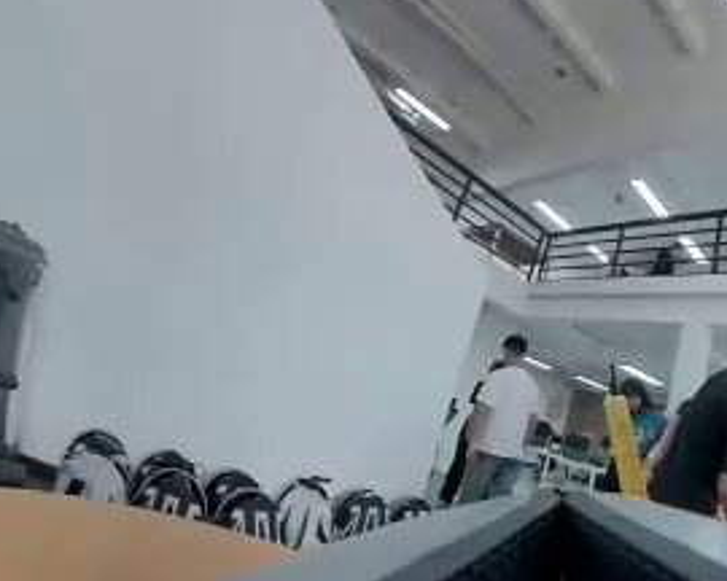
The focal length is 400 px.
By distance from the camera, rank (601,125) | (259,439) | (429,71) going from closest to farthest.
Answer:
(259,439) → (601,125) → (429,71)

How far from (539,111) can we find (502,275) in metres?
3.598

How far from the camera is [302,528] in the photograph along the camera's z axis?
231.8 centimetres

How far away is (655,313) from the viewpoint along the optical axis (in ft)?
11.412

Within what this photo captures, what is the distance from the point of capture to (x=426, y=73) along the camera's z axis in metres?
7.391

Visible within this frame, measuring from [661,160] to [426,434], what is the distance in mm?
5569

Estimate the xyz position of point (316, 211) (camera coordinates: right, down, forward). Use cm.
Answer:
(-29.4, -47.6, 261.0)

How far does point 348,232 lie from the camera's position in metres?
2.685

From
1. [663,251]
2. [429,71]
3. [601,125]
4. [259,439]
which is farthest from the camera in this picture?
[429,71]

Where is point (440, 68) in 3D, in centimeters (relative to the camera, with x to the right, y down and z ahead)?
(114.1, -413.3, 707.7)

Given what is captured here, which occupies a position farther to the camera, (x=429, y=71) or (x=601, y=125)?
(x=429, y=71)

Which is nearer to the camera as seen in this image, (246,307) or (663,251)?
(246,307)

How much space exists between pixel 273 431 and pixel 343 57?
2.378 m

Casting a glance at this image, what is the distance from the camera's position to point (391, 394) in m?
2.772

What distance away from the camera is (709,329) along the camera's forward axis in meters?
2.824

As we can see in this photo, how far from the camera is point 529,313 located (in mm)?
5460

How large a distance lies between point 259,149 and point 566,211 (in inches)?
283.18

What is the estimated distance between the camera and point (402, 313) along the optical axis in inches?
111.12

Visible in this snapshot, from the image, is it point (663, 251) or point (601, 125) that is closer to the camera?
point (663, 251)

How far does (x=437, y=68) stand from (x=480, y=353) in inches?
208.41

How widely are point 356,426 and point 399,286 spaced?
95.5 cm

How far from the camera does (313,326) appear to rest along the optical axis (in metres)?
2.590

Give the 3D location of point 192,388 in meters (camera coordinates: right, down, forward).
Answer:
(-0.941, 0.511, 2.332)
